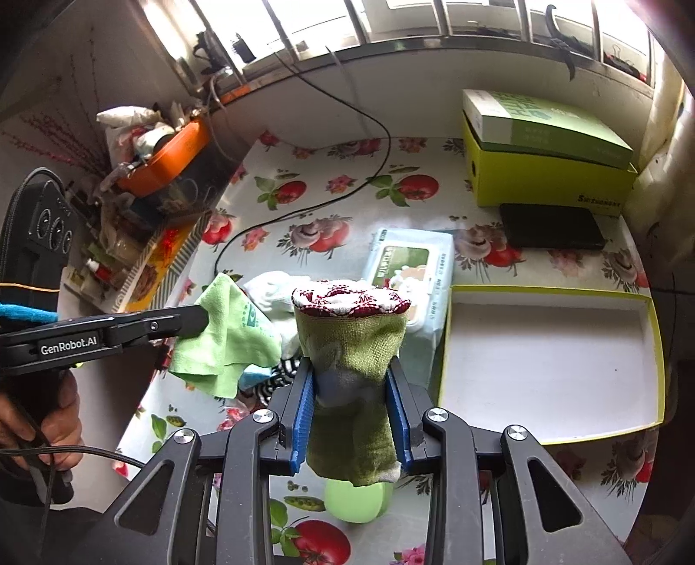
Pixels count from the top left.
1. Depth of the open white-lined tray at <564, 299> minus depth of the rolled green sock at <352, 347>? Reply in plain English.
Behind the rolled green sock at <352, 347>, at a greater camera distance, sits the open white-lined tray at <564, 299>, by 114 mm.
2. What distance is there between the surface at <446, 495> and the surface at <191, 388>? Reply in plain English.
As the crow flies, the surface at <446, 495> to the surface at <191, 388> is 403 mm.
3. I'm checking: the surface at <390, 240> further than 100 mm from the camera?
yes
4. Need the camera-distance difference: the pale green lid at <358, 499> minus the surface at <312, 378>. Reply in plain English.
The depth of the pale green lid at <358, 499> minus the depth of the surface at <312, 378> comes out to 57 mm.
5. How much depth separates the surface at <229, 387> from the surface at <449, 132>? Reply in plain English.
Depth-wise, the surface at <449, 132> exceeds the surface at <229, 387> by 252 mm.
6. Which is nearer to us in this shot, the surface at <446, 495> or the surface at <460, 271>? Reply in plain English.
Depth-wise, of the surface at <446, 495> and the surface at <460, 271>, the nearer is the surface at <446, 495>.
